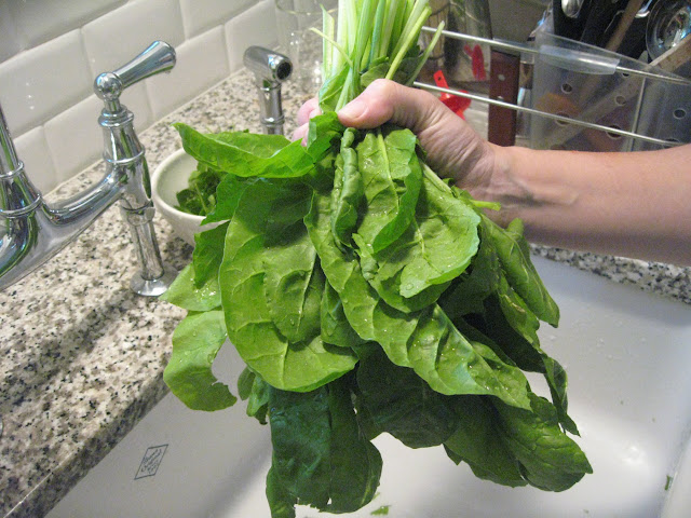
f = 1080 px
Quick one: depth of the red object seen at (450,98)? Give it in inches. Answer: Around 42.8 in.
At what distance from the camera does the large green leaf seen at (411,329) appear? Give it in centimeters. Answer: 65.4 cm or so.
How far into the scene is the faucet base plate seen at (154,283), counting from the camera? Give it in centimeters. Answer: 91.5 cm.
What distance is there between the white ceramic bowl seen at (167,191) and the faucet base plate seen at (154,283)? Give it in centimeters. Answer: That's roughly 9.4 cm.
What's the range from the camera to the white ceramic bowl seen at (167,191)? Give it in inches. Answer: It's 37.9 in away.
